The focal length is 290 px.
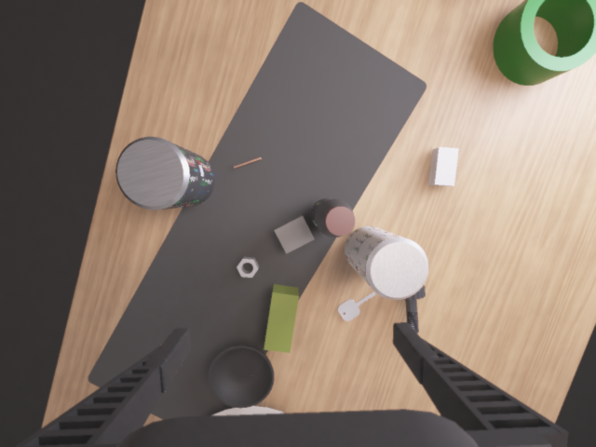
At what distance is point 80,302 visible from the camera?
40.9cm

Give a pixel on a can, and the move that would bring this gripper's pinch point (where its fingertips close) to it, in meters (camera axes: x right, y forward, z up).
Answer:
[386,262], offset (0.094, 0.142, 0.020)

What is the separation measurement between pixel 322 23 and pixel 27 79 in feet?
4.64

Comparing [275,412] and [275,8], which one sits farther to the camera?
[275,412]

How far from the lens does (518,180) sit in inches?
16.22

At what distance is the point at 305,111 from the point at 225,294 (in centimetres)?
28.3

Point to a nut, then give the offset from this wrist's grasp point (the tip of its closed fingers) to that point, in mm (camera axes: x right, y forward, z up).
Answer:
(244, 271), offset (-73, 254, -9)

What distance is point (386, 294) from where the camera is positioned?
295 mm

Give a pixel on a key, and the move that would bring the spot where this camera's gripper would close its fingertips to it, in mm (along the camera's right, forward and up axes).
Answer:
(352, 307), offset (82, 268, -64)

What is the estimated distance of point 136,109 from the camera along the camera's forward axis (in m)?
0.39

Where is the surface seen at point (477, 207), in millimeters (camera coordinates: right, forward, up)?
(259, 414, 24)

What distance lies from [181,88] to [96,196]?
109.1cm

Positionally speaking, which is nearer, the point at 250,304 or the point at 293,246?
the point at 293,246

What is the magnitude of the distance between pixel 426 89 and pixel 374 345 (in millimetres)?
375

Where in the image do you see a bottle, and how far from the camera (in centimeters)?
[334,217], 29.0 centimeters

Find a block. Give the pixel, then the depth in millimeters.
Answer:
(293,234), 381 millimeters

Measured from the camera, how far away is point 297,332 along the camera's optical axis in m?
0.42

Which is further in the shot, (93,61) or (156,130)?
(93,61)

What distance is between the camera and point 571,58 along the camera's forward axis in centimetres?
35.1

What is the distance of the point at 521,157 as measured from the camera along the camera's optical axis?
16.11 inches

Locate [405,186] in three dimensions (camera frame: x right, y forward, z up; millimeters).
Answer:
(153, 408, 52)

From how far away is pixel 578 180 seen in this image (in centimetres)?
41.5
